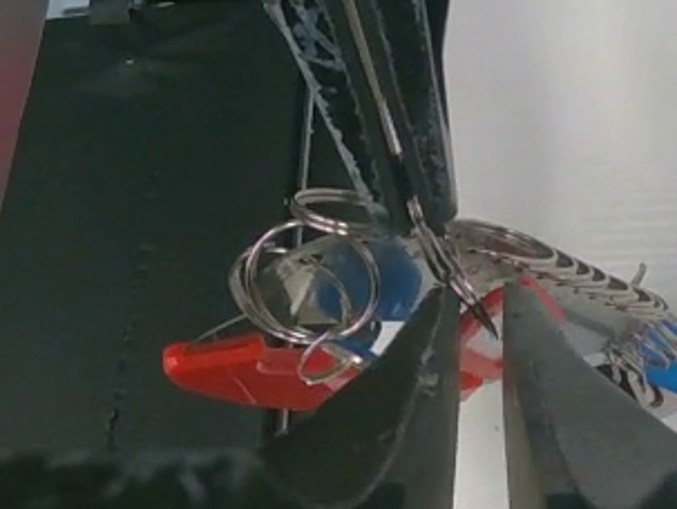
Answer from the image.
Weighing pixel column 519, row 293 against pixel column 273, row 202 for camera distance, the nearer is pixel column 519, row 293.
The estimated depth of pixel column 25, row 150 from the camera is 403 millimeters.
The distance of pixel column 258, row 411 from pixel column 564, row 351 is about 236 millimeters.
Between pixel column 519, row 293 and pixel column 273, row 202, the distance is 227 millimeters.
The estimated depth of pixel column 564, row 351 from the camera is 111 millimeters.
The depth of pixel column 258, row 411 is 335 millimeters.
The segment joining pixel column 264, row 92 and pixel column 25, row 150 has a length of 109 millimeters.
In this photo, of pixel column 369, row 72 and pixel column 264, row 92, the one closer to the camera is pixel column 369, row 72.
